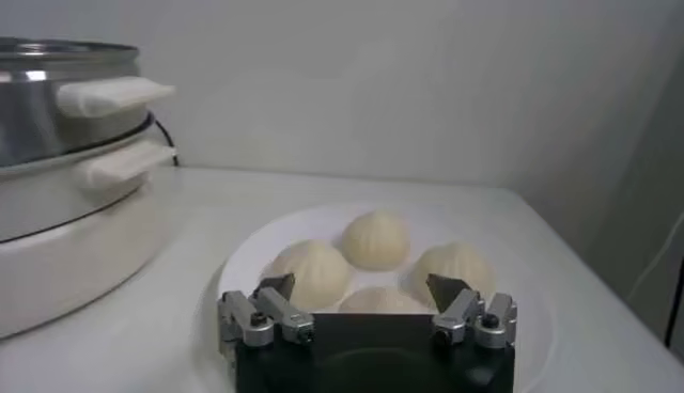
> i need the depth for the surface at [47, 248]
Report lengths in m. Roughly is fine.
0.26
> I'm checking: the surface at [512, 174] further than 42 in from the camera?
no
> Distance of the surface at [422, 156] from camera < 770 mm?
yes
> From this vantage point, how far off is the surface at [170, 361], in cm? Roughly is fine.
26
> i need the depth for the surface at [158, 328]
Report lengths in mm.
288
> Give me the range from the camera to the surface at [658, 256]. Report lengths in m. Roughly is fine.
0.59
